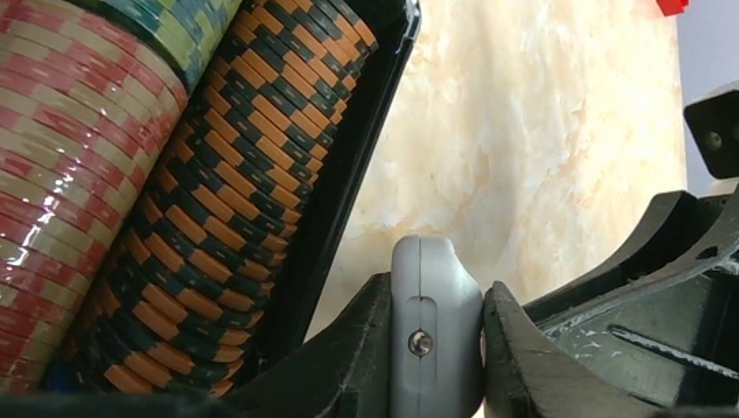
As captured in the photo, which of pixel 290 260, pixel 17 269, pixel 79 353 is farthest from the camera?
pixel 290 260

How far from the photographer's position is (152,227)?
13.6cm

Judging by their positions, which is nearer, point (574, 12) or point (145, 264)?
point (145, 264)

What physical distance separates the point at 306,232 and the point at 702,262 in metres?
0.141

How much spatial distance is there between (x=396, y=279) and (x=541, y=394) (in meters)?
0.052

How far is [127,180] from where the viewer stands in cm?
12.1

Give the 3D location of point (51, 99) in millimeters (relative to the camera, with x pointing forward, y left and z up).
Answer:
(109, 55, 19)

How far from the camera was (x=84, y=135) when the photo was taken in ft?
0.366

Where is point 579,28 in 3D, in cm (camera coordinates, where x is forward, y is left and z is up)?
(39.9, -14.7, 12.6)

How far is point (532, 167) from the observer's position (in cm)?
34.1

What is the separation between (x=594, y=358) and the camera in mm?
197

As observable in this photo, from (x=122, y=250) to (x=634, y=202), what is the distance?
442mm

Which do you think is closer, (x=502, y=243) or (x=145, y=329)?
(x=145, y=329)

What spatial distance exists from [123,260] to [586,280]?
18.1 cm

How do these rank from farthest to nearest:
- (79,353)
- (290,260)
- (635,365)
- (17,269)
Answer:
(635,365) → (290,260) → (79,353) → (17,269)

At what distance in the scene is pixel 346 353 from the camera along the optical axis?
0.096 meters

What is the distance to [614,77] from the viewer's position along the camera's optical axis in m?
0.450

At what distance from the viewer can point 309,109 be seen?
0.158m

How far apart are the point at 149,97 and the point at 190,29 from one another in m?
0.018

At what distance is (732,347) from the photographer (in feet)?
0.659

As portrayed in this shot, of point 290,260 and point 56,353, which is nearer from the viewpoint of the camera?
point 56,353

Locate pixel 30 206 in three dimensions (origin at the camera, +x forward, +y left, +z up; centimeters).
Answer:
(10.5, 5.6, 0.0)

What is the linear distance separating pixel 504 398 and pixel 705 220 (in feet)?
0.654
